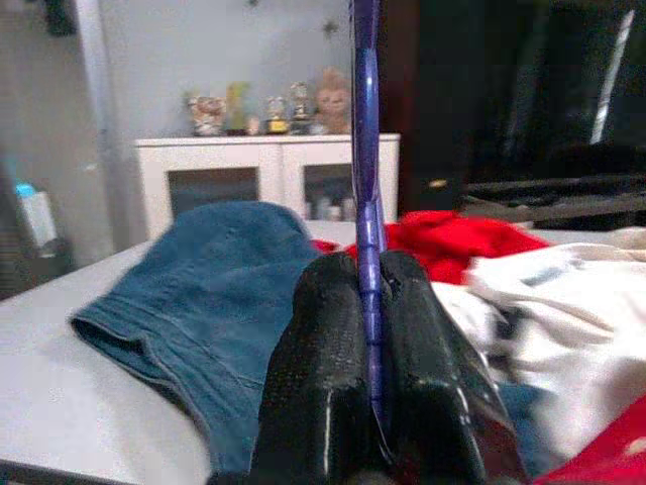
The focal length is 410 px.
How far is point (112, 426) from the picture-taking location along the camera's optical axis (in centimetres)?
27.7

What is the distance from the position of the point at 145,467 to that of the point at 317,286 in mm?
234

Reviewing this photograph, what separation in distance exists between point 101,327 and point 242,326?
13.1cm

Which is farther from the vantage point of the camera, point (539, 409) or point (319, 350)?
point (539, 409)

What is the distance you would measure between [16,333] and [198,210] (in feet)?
0.71

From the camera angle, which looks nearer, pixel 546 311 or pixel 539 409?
pixel 539 409

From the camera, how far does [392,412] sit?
63 mm

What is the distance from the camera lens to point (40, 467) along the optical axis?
248 mm

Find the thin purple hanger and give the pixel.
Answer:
(366, 183)

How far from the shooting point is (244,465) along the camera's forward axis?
22.9cm

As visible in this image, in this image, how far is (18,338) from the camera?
1.294 ft

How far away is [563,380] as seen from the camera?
0.856ft

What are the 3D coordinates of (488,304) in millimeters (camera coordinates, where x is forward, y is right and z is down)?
(349, 139, 53)

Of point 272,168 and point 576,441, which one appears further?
point 272,168

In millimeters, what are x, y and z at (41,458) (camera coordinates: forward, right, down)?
(253, -176, 134)

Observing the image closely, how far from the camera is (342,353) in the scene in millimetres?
63

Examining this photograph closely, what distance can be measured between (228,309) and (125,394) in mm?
101

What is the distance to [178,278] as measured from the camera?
0.41m
